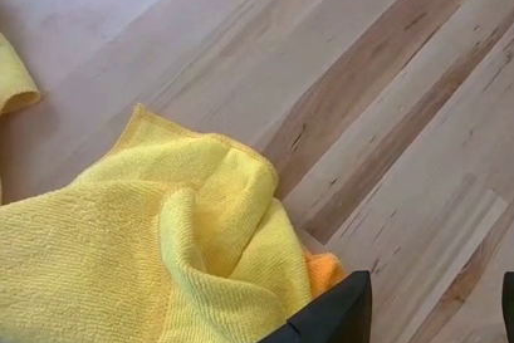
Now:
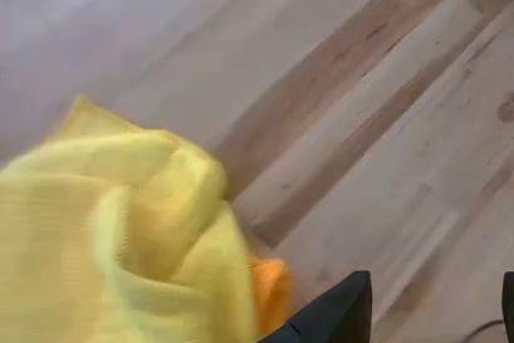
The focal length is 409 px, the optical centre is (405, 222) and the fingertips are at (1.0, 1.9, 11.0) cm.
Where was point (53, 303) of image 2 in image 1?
[128, 301]
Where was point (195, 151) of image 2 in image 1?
[246, 152]
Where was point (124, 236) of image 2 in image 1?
[188, 236]
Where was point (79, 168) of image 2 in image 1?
[143, 174]
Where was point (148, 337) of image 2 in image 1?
[216, 331]
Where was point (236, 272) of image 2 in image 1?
[293, 267]
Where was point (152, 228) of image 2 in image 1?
[212, 227]
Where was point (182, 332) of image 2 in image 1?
[247, 325]
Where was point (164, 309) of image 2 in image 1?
[228, 304]
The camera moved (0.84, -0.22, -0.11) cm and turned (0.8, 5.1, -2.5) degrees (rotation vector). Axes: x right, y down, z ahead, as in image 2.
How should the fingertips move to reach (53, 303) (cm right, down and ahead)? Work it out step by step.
Match in image 1: (128, 301)
Lens distortion: small, but the parallax is too slight for a reliable depth
Depth ≈ 20.2 cm
Right of the camera ≈ -17.6 cm
Down from the camera ≈ 4.1 cm
Offset = (right, down, depth) − fingertips = (-17.6, 4.1, 20.2) − (1.0, 1.9, 11.0) = (-18.6, 2.2, 9.2) cm
Between the fingers? no
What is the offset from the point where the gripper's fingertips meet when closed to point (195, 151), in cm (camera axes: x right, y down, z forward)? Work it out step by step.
Match in image 1: (246, 152)
Lens distortion: small, but the parallax is too slight for a reliable depth
Depth ≈ 26.4 cm
Right of the camera = (x − centre x) × depth ÷ focal length = (195 − 405) × 26.4 ÷ 409 = -13.6 cm
Down from the camera = (y − centre y) × depth ÷ focal length = (151 − 222) × 26.4 ÷ 409 = -4.6 cm
Offset = (right, down, depth) − fingertips = (-13.6, -4.6, 26.4) − (1.0, 1.9, 11.0) = (-14.6, -6.5, 15.4) cm
Between the fingers? no
